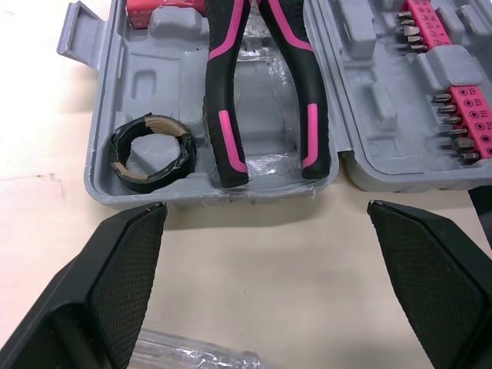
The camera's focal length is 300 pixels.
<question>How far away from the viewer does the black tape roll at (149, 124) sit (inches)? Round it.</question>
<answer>6 inches.</answer>
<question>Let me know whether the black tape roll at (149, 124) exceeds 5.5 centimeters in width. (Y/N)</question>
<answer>N.</answer>
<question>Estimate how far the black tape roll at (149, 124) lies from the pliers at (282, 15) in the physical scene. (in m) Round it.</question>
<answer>0.09 meters.</answer>
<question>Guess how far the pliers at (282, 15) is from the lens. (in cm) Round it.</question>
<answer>13 centimeters.</answer>
